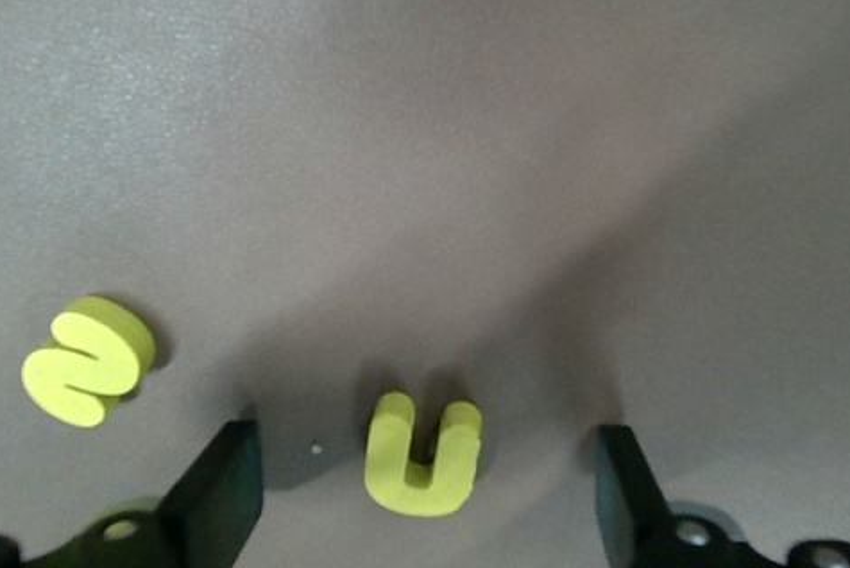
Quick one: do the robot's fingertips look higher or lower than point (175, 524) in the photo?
The robot's fingertips are higher in the photo.
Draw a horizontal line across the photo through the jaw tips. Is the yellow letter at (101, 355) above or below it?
In the photo, the yellow letter at (101, 355) is above the jaw tips.
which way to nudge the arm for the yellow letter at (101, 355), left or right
Looks like left.
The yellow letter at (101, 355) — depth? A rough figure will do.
The yellow letter at (101, 355) sits about 14 cm away.
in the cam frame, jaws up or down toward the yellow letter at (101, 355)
Move the hand up.
